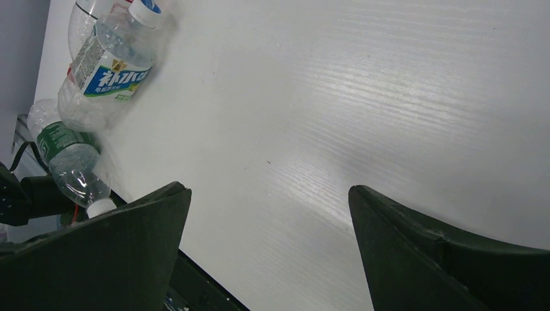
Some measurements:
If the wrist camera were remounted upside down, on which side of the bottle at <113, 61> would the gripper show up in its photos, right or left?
Left.
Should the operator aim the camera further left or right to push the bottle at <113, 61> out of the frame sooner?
Right.
